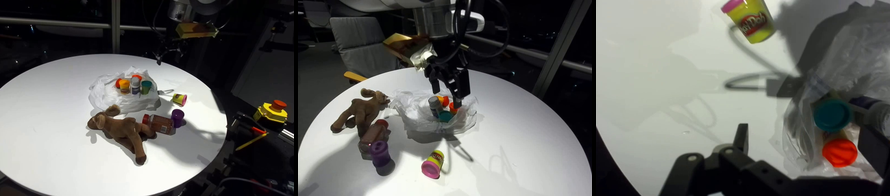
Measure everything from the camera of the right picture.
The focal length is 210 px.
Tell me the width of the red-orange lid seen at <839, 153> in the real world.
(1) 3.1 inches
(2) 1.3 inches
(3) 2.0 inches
(3) 2.0 inches
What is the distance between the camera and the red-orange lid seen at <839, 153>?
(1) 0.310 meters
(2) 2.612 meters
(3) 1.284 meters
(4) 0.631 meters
(1) 0.310 meters
